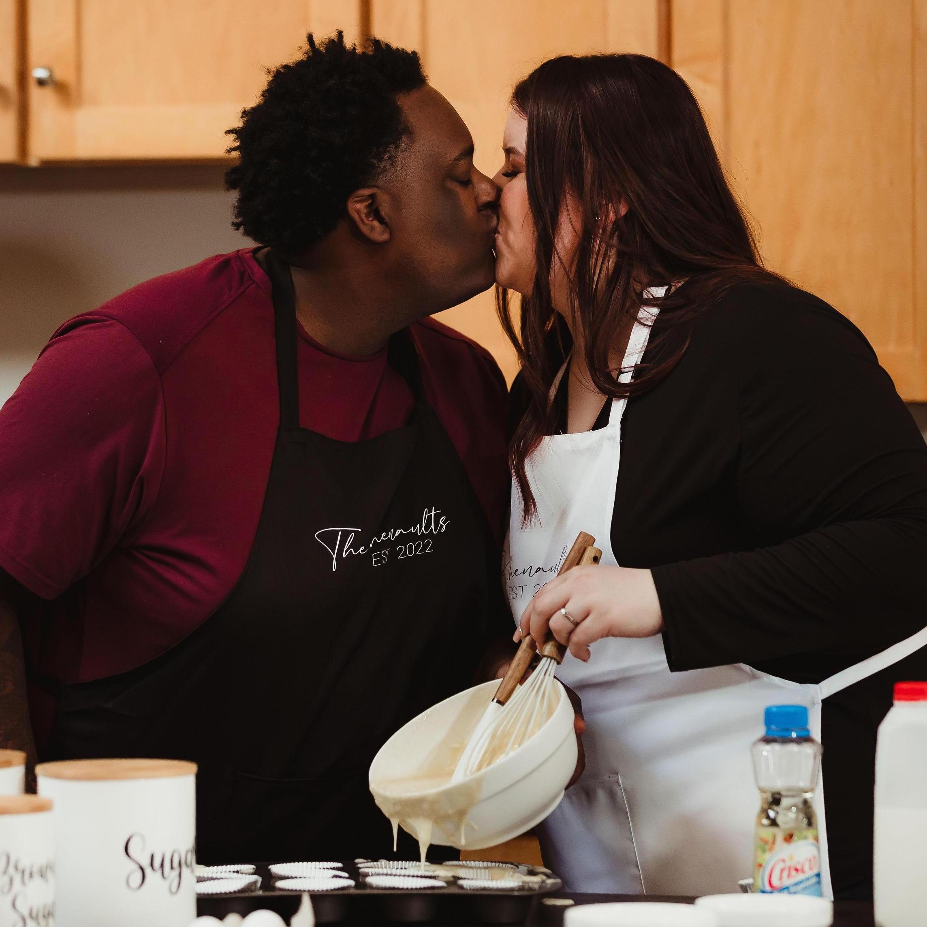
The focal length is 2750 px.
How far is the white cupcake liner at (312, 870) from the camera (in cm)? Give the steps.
Opposite edges: (269, 869), (342, 869)
Real size: about 6.8 cm
Apparent size = 342 - 269 = 73 px
Distance from the camera = focal length * real size / apparent size = 2750 * 6.8 / 73 = 256.2 cm
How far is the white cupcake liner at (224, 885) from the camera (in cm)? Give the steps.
Opposite edges: (195, 888), (260, 879)
Real size: about 6.0 cm
Apparent size = sqrt((260 - 195)^2 + (888 - 879)^2) = 66 px
Distance from the camera = focal length * real size / apparent size = 2750 * 6.0 / 66 = 250.0 cm
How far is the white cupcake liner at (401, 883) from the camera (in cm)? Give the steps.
Opposite edges: (365, 881), (446, 884)
Real size: about 7.4 cm
Apparent size = sqrt((446 - 365)^2 + (884 - 881)^2) = 81 px
Distance from the camera = focal length * real size / apparent size = 2750 * 7.4 / 81 = 251.2 cm
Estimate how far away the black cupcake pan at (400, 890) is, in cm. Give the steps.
Opposite edges: (198, 895), (553, 892)
Real size: about 32.0 cm
Apparent size = sqrt((553 - 198)^2 + (895 - 892)^2) = 355 px
Distance from the camera = focal length * real size / apparent size = 2750 * 32.0 / 355 = 247.9 cm
